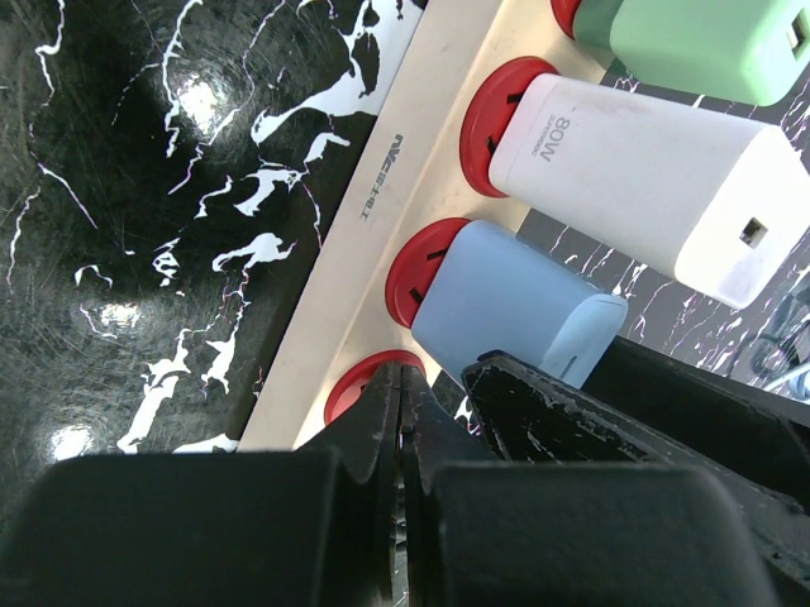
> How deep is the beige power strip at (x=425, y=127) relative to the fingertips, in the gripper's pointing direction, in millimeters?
34 millimeters
